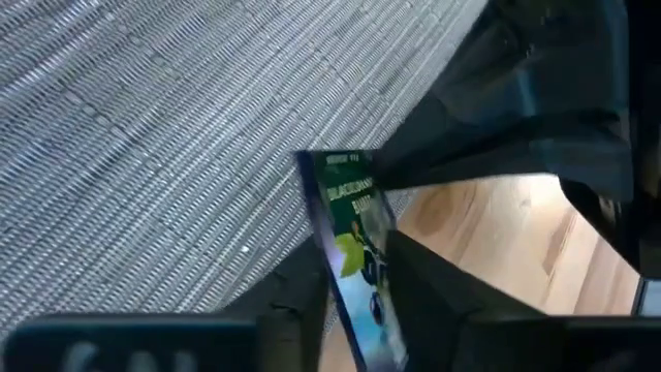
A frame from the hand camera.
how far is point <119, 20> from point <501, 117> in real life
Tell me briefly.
Estimated: 0.11 metres.
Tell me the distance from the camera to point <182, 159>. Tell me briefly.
Approximately 0.09 metres.
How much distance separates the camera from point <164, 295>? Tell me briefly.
Depth: 0.09 metres.
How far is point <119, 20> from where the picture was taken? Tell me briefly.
Looks like 0.09 metres.
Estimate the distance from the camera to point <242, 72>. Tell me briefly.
Estimated at 0.10 metres.
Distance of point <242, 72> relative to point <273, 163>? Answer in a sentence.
That's roughly 0.03 metres.
